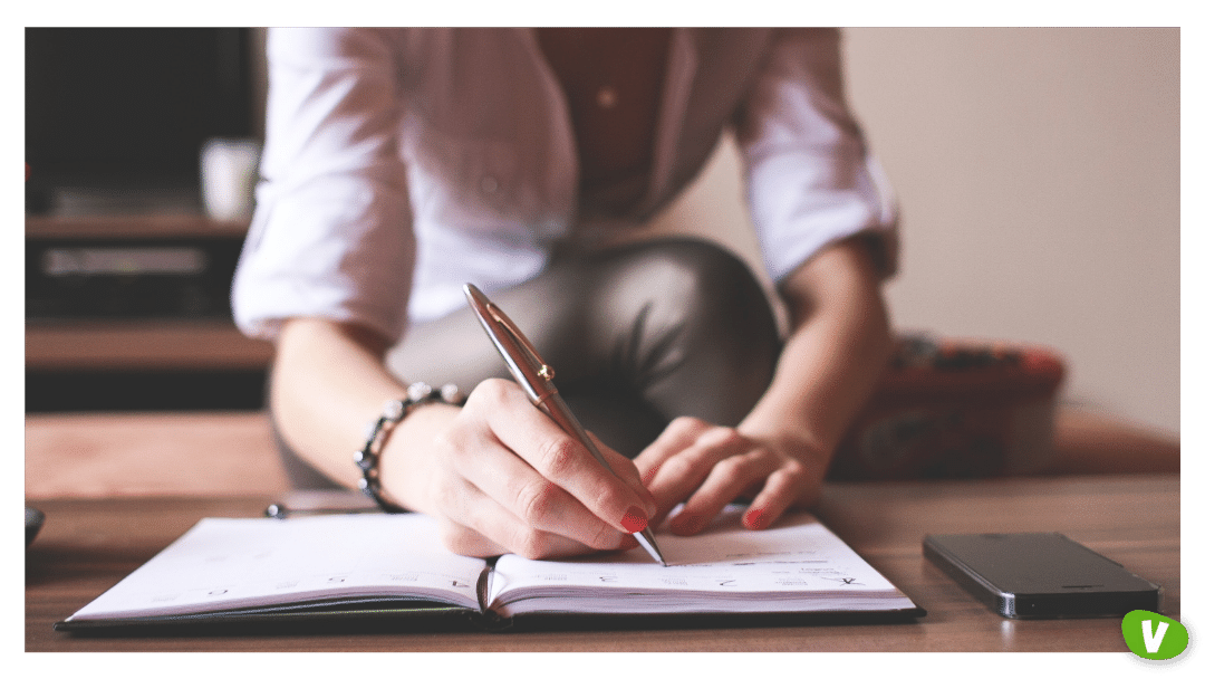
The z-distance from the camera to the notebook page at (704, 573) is 37.4 centimetres.
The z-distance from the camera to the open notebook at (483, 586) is 37.1 centimetres.
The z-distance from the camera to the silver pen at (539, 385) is 38.3 centimetres.
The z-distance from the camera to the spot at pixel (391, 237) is 58.3 centimetres.
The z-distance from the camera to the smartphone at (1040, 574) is 38.1 centimetres.
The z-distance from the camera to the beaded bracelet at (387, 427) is 47.0 centimetres.
